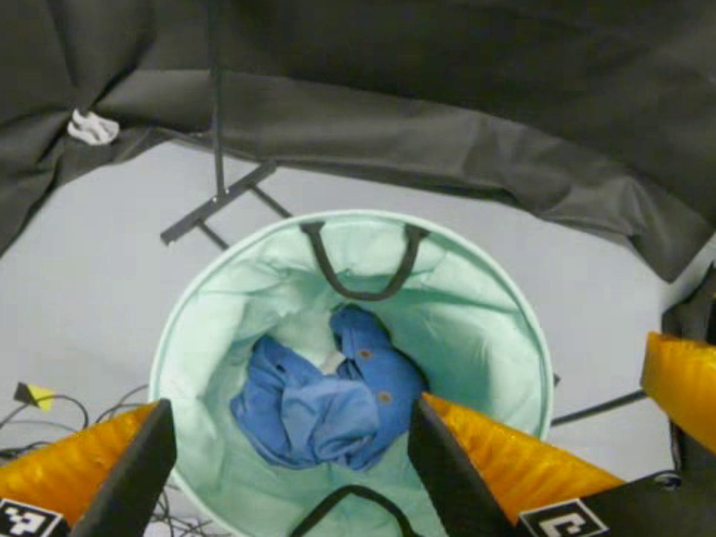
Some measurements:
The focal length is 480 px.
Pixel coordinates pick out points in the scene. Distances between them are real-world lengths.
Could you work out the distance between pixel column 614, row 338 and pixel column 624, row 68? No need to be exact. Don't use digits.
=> sixty-five centimetres
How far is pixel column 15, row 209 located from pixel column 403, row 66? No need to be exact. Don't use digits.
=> eighty-six centimetres
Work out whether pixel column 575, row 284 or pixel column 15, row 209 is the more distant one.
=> pixel column 575, row 284
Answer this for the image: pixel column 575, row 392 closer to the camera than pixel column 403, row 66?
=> nope
